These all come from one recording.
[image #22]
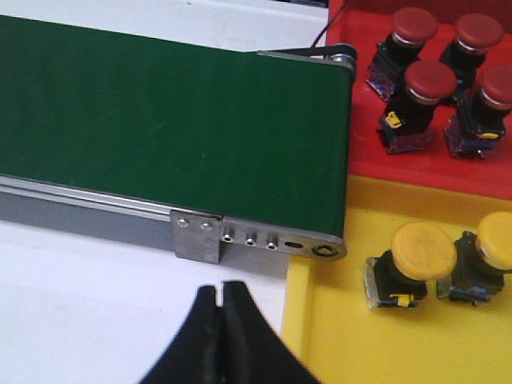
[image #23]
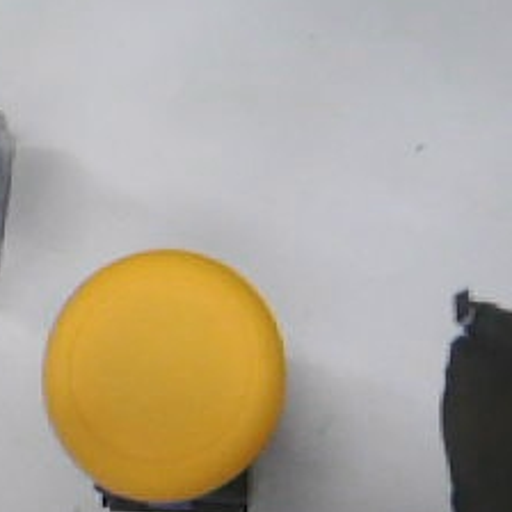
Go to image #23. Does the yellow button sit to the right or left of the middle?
Left.
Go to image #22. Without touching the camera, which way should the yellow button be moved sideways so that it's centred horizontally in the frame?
Left.
